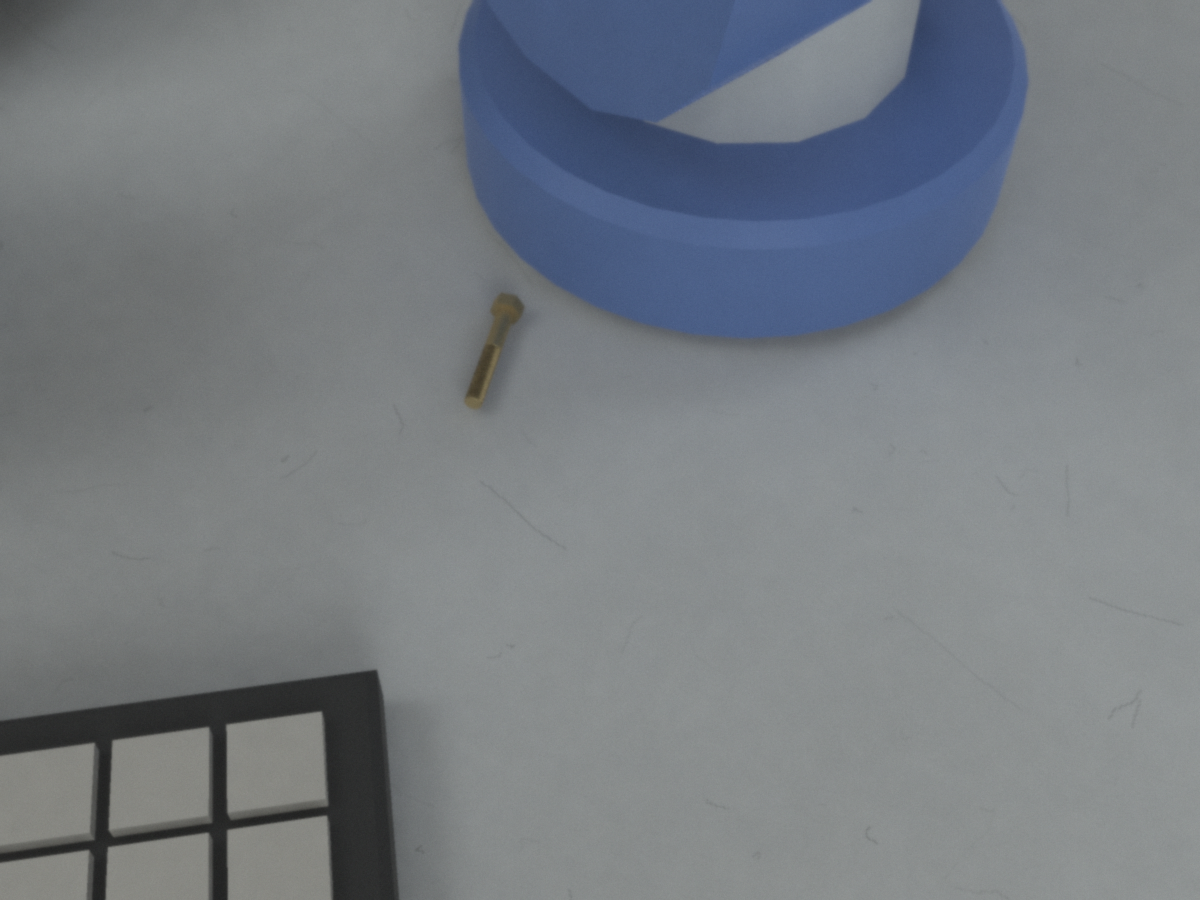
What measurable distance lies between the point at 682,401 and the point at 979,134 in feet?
0.278

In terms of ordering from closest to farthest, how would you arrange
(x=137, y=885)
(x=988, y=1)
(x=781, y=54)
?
(x=137, y=885) → (x=781, y=54) → (x=988, y=1)

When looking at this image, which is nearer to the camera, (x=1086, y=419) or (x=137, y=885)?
(x=137, y=885)

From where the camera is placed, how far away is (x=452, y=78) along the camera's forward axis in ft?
1.251

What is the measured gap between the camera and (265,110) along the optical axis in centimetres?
37.4

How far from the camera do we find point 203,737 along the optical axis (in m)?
0.252

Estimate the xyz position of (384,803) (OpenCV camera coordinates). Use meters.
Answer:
(-0.036, 0.059, 0.250)

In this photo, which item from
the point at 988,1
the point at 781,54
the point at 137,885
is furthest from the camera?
the point at 988,1

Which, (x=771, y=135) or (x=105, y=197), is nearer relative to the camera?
(x=771, y=135)

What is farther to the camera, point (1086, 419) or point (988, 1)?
point (988, 1)

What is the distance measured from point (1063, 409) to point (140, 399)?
19.6 centimetres

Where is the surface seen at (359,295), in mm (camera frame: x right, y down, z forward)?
(-54, -35, 336)

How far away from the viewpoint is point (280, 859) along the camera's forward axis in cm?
23.9

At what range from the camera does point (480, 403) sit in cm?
31.2

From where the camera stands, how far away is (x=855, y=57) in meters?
0.304

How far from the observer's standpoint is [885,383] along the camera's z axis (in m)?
0.321

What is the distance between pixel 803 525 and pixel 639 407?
0.145ft

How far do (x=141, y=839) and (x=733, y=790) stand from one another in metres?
0.101

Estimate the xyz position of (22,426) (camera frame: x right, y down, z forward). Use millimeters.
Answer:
(-121, -5, 313)

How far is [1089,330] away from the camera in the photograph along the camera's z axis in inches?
13.00

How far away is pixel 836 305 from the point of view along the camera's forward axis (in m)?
0.319
